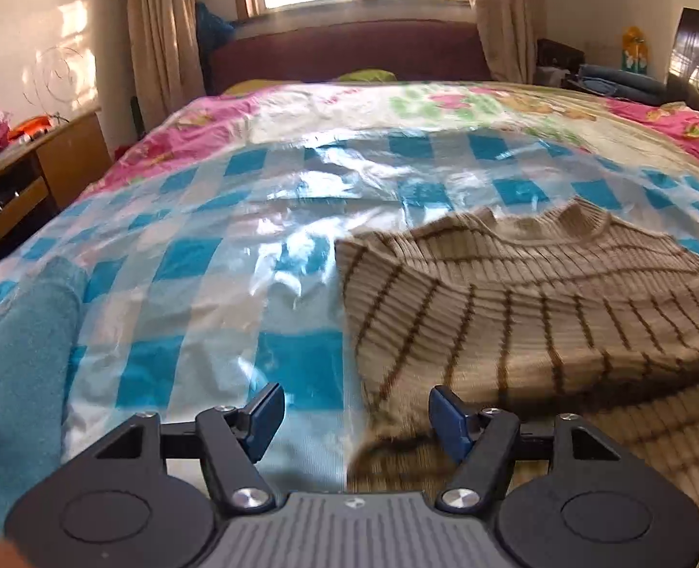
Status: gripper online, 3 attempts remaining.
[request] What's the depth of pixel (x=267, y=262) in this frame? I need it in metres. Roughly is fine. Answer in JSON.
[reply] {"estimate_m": 0.28}
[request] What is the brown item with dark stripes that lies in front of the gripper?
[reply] It is a striped knitted garment.
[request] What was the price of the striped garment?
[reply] Cannot be determined from the photo.
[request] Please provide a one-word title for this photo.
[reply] Bedroom
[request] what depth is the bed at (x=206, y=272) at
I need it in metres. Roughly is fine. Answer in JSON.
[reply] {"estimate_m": 0.28}
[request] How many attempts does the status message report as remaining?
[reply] The status message reports 3 attempts remaining.
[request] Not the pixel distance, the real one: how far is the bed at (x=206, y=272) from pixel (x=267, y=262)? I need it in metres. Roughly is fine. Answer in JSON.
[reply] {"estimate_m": 0.05}
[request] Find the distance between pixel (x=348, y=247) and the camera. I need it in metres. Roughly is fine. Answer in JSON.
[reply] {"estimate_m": 0.24}
